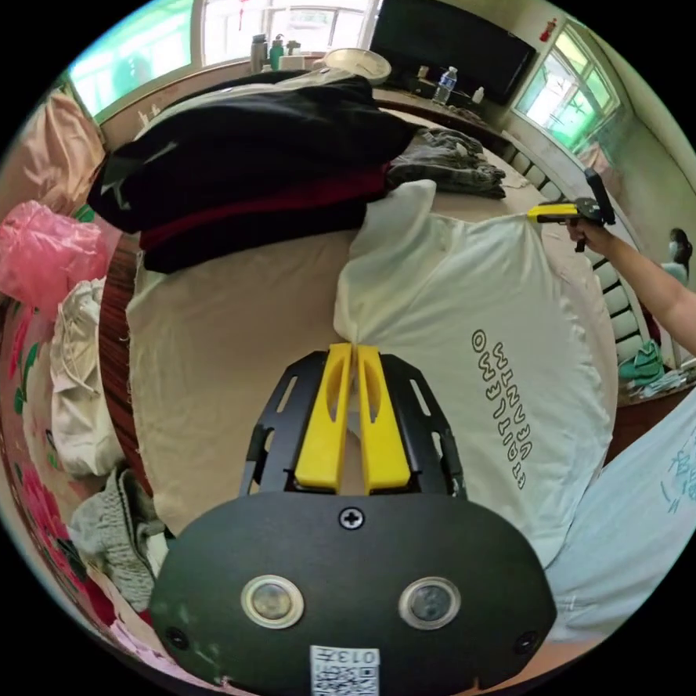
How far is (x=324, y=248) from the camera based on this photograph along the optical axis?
0.26 metres

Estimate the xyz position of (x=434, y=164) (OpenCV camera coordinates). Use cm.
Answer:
(15.5, -33.8, 30.1)

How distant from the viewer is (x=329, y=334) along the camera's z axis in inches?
9.06

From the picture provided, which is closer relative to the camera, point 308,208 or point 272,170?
point 272,170

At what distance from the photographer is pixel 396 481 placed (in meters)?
0.06

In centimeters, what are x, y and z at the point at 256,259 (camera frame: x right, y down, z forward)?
(-11.1, -10.6, 24.2)

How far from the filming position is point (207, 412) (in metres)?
0.19

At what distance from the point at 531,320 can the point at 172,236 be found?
0.50 metres

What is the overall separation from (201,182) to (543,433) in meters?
0.51

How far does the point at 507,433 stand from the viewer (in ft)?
0.71

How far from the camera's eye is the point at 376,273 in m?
0.25

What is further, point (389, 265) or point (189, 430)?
point (389, 265)

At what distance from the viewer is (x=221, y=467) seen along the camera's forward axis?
17.6 centimetres

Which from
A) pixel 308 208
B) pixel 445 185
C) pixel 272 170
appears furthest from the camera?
pixel 445 185

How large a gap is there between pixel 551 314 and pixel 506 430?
9.81 inches

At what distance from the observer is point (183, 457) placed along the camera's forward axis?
17.1 centimetres

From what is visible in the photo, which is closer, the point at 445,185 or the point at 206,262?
the point at 206,262

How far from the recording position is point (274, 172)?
0.559 feet

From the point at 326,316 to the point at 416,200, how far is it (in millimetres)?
192

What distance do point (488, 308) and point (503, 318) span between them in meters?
0.03

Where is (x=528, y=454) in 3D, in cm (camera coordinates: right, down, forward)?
(23.9, 14.3, 21.2)

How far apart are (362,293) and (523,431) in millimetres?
274

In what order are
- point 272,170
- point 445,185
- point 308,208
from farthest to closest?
1. point 445,185
2. point 308,208
3. point 272,170
